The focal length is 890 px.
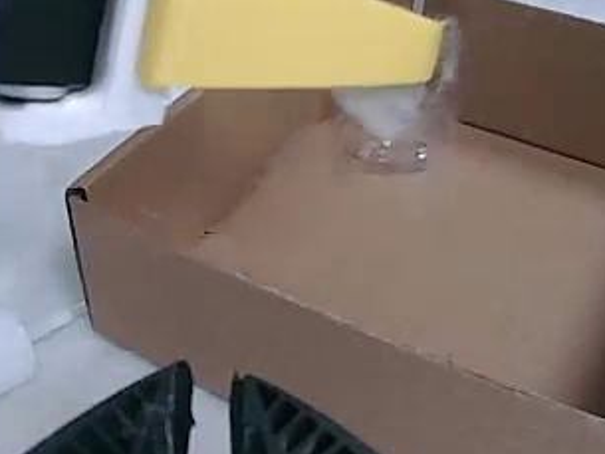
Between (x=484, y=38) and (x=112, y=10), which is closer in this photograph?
(x=112, y=10)

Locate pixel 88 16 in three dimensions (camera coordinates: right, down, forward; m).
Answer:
(-0.035, -0.035, 0.146)

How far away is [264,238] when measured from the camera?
0.287 meters

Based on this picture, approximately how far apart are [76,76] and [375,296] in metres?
0.143

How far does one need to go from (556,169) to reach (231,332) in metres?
0.151

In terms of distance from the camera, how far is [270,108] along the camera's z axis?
0.301 m

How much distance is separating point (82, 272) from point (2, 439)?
0.047 metres

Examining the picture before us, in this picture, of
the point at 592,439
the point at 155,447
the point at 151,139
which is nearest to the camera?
the point at 155,447

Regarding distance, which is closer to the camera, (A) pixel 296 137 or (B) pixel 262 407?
(B) pixel 262 407

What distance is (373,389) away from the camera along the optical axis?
199 mm

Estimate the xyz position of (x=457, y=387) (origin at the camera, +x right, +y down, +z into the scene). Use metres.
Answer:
(0.032, 0.033, 0.185)

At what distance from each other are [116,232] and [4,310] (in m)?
0.057

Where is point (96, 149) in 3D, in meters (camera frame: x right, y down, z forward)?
(-0.072, -0.027, 0.308)

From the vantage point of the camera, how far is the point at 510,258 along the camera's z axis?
11.19 inches

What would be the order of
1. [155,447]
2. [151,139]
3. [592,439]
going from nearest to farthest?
[155,447], [592,439], [151,139]

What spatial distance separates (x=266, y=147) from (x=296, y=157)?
14mm

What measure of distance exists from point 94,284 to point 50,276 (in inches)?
1.38

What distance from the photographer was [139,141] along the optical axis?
0.236 metres

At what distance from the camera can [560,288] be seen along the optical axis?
0.278m

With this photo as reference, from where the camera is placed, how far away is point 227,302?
20.7cm

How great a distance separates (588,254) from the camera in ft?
0.949

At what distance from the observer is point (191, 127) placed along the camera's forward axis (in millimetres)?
258

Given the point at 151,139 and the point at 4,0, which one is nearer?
the point at 4,0
